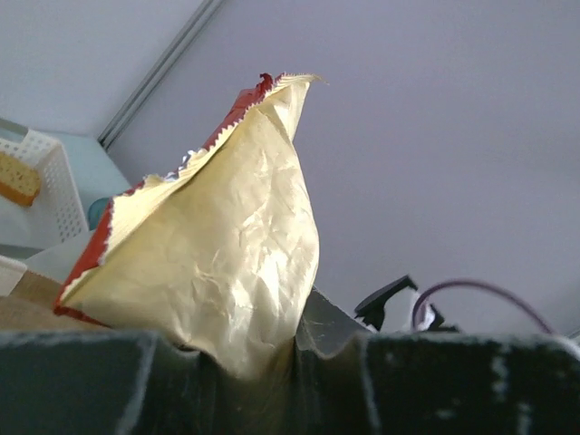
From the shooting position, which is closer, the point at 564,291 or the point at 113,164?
the point at 564,291

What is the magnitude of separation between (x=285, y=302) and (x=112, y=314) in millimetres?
37

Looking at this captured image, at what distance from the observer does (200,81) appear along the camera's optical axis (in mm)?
943

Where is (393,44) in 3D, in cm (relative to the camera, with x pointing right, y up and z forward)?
(20.9, 34.9, 80.0)

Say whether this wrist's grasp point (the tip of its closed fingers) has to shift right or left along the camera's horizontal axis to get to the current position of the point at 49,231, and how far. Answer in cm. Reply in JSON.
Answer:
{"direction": "left", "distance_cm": 41.4}

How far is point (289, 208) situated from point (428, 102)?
2.530ft

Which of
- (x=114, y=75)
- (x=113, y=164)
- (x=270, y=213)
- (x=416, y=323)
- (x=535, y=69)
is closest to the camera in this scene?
(x=270, y=213)

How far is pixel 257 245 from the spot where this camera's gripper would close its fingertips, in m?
0.06

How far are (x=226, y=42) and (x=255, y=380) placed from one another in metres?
0.96

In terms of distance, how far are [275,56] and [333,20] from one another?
145 millimetres

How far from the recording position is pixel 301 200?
4.39 inches

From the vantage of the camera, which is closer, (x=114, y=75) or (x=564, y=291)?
(x=564, y=291)

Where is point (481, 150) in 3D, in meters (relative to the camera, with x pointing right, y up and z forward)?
(0.367, 0.128, 0.769)

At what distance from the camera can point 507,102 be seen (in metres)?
0.75

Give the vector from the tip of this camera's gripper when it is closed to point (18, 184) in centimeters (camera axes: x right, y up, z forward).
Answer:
(-46.6, 7.7, 50.4)

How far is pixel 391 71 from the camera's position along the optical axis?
806 millimetres

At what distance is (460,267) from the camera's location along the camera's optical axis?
2.624ft

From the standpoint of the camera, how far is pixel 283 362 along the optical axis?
82 mm

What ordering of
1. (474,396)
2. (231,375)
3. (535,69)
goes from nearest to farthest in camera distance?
(474,396) < (231,375) < (535,69)

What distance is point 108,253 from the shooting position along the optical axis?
0.252ft

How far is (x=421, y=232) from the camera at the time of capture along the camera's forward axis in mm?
817

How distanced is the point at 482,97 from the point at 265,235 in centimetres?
79.6

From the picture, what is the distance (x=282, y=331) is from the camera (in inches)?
3.33

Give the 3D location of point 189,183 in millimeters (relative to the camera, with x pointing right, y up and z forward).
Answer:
(-24, 8, 93)

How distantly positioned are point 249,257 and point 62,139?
978mm

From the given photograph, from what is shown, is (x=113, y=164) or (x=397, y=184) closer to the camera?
(x=397, y=184)

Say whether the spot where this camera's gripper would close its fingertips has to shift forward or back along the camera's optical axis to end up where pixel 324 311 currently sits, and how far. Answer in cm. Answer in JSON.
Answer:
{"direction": "back", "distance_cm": 5.4}
